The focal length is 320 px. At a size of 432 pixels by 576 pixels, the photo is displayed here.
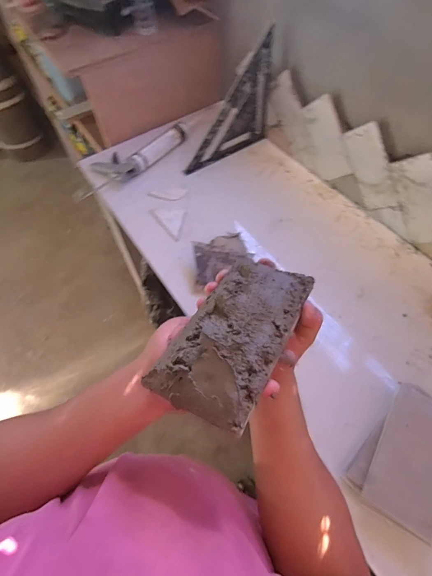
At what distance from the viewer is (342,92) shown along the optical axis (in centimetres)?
74.9

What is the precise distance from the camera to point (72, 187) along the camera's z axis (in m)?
2.142

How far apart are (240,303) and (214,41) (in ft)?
3.424

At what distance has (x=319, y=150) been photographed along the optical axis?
886 mm

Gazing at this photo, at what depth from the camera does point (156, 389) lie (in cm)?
28.4

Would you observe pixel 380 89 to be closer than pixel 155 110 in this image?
Yes

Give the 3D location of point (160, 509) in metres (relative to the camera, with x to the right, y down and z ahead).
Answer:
(-0.048, 0.192, 0.282)

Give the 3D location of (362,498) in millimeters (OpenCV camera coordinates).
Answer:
(223, 321, 494)

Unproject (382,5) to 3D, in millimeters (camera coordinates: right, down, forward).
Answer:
(308, -525, 602)

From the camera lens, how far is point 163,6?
35.17 inches

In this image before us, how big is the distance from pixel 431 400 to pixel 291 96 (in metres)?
0.787

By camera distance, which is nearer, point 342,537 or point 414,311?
point 342,537

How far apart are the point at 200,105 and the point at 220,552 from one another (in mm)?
1212

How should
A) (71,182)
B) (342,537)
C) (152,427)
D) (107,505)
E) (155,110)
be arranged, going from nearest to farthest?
(107,505)
(342,537)
(155,110)
(152,427)
(71,182)

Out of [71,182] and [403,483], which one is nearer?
[403,483]

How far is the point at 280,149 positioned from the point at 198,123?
0.946 ft

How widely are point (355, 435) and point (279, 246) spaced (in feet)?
1.448

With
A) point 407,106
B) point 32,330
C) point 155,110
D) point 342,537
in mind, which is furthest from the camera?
point 32,330

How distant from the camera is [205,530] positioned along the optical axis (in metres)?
0.270

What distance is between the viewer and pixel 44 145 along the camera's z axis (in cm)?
246.5

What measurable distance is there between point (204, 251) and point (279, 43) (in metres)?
0.597

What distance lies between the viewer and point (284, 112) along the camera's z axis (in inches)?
36.28

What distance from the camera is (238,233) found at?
82.6 cm
